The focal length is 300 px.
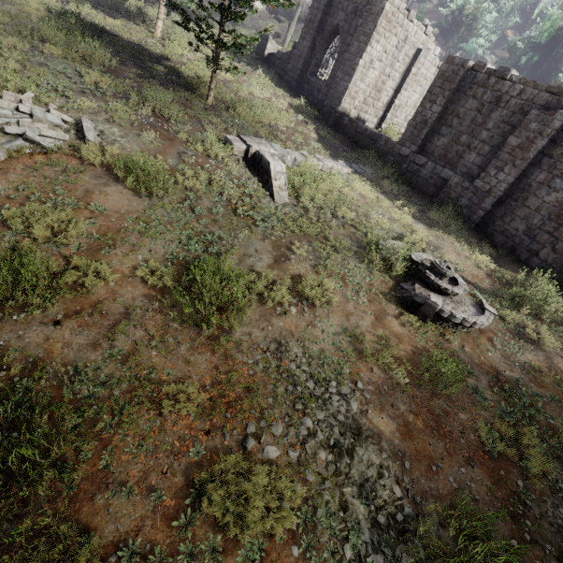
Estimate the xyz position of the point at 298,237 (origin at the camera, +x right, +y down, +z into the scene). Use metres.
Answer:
(0.56, -1.46, 9.83)

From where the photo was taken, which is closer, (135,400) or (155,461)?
(155,461)

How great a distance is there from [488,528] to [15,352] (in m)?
8.31

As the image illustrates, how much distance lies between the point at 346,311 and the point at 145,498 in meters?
5.79

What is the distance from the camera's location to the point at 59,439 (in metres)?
3.98

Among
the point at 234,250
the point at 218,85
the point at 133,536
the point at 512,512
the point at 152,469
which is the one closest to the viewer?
the point at 133,536

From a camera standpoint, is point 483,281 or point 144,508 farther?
point 483,281

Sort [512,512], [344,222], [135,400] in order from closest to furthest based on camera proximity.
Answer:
[135,400]
[512,512]
[344,222]

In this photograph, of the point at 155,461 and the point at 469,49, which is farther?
the point at 469,49

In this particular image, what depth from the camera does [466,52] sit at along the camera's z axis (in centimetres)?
5885

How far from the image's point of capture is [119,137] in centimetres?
924

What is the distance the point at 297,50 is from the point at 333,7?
10.3 feet

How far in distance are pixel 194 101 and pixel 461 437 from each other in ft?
50.6

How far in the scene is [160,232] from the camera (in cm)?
744

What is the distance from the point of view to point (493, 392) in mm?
7481

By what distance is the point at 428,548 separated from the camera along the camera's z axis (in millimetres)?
4652

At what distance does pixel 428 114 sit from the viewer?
15701 millimetres

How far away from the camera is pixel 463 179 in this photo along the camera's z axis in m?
14.7

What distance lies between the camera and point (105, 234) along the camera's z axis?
6726mm

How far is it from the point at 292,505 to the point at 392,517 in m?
1.78

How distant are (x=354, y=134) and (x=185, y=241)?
51.8ft

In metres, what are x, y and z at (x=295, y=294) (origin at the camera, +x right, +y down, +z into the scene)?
(0.35, 0.33, 7.89)

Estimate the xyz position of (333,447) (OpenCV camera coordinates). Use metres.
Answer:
(0.93, 2.99, 5.41)
